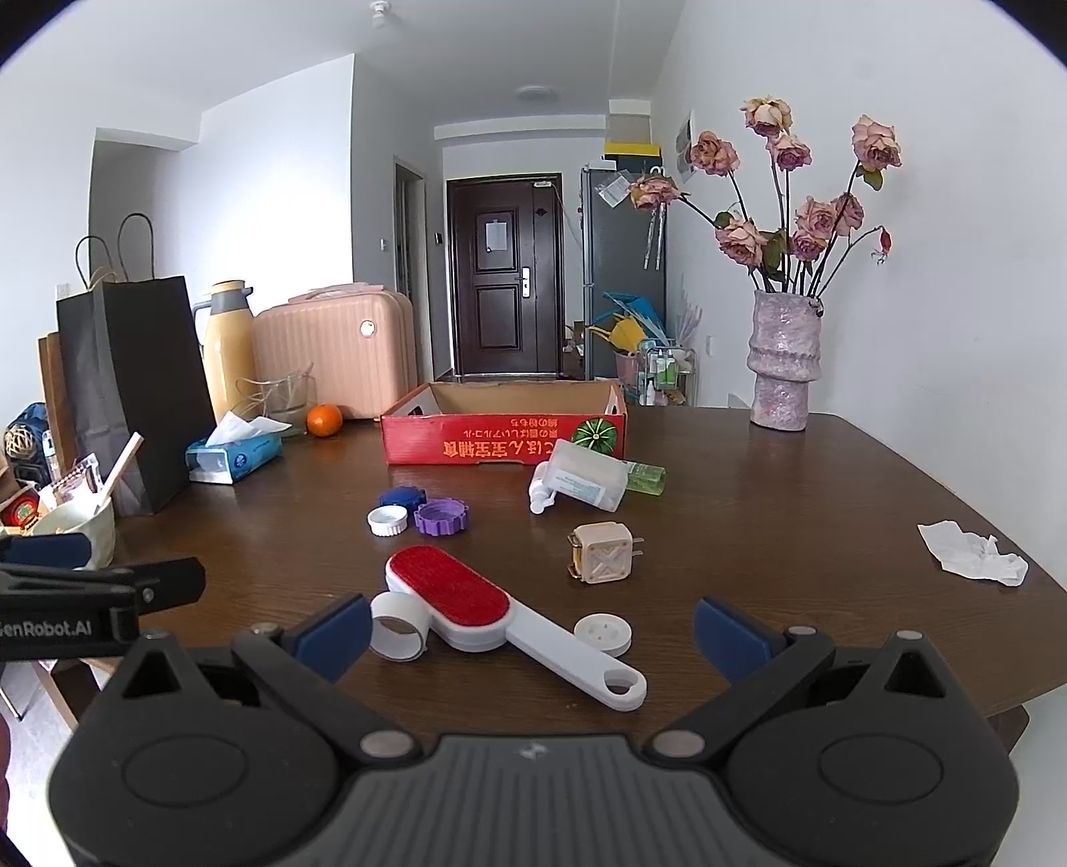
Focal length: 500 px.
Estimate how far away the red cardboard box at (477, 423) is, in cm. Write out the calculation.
Actual size ≈ 32.4 cm
Endpoints: (381, 425), (625, 421)
Size in pixels = √((625 - 381)² + (425 - 421)²) = 244 px
Depth = focal length × actual size / size in pixels = 500 × 32.4 / 244 = 66.4 cm
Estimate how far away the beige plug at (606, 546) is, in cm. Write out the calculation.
Actual size ≈ 5.0 cm
Endpoints: (606, 522), (606, 581)
Size in pixels = 581 - 522 = 59 px
Depth = focal length × actual size / size in pixels = 500 × 5.0 / 59 = 42.4 cm
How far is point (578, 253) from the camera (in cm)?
464.8
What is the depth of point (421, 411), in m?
0.797
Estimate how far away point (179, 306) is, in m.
0.616
